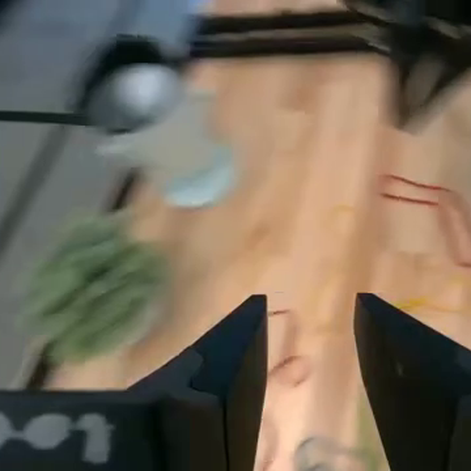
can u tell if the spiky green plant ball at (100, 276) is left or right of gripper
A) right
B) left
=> B)
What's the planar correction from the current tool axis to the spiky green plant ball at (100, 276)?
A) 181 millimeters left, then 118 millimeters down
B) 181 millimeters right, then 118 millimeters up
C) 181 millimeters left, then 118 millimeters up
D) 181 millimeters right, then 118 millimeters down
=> A)
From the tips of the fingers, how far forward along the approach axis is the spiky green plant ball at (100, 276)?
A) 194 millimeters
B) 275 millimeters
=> B)
